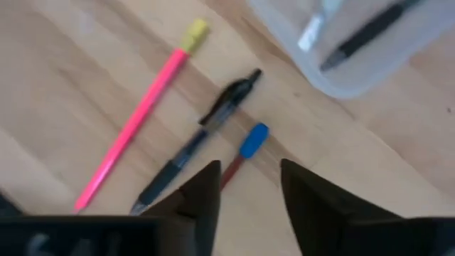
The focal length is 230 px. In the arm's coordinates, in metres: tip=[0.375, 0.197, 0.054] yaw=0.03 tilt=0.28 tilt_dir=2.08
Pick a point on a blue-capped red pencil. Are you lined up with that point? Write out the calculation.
Blue-capped red pencil: at (245, 145)
Going straight down, the gripper lands at: (253, 147)
Gap right in the picture ≈ -0.005 m
Gap up in the picture ≈ 0.001 m
Picture right, in the arm's axes = (cos(yaw), sin(yaw)) = (cos(0.03), sin(0.03)) = (1.000, 0.030)
Picture up, in the arm's axes = (-sin(yaw), cos(yaw)) = (-0.030, 1.000)
Move = gap right · picture right + gap up · picture up = -0.005 · (1.000, 0.030) + 0.001 · (-0.030, 1.000) = (-0.005, 0.001) m
Target = tip + move = (0.375, 0.197) + (-0.005, 0.001) = (0.370, 0.198) m
Length of the move = √((-0.005)² + 0.001²) = 0.005 m
Lined up (within 0.02 m)? 0.005 < 0.02, so yes
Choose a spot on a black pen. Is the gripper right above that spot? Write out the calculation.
Black pen: at (195, 139)
Going straight down, the gripper lands at: (253, 147)
Gap right in the picture ≈ -0.041 m
Gap up in the picture ≈ 0.005 m
Picture right, in the arm's axes = (cos(yaw), sin(yaw)) = (cos(0.03), sin(0.03)) = (1.000, 0.030)
Picture up, in the arm's axes = (-sin(yaw), cos(yaw)) = (-0.030, 1.000)
Move = gap right · picture right + gap up · picture up = -0.041 · (1.000, 0.030) + 0.005 · (-0.030, 1.000) = (-0.041, 0.004) m
Target = tip + move = (0.375, 0.197) + (-0.041, 0.004) = (0.334, 0.201) m
Length of the move = √((-0.041)² + 0.004²) = 0.041 m
Lined up (within 0.02 m)? 0.041 ≥ 0.02, so no
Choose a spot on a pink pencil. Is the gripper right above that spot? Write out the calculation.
Pink pencil: at (138, 114)
Going straight down, the gripper lands at: (253, 147)
Gap right in the picture ≈ -0.083 m
Gap up in the picture ≈ 0.023 m
Picture right, in the arm's axes = (cos(yaw), sin(yaw)) = (cos(0.03), sin(0.03)) = (1.000, 0.030)
Picture up, in the arm's axes = (-sin(yaw), cos(yaw)) = (-0.030, 1.000)
Move = gap right · picture right + gap up · picture up = -0.083 · (1.000, 0.030) + 0.023 · (-0.030, 1.000) = (-0.084, 0.021) m
Target = tip + move = (0.375, 0.197) + (-0.084, 0.021) = (0.291, 0.218) m
Length of the move = √((-0.084)² + 0.021²) = 0.087 m
Lined up (within 0.02 m)? 0.087 ≥ 0.02, so no
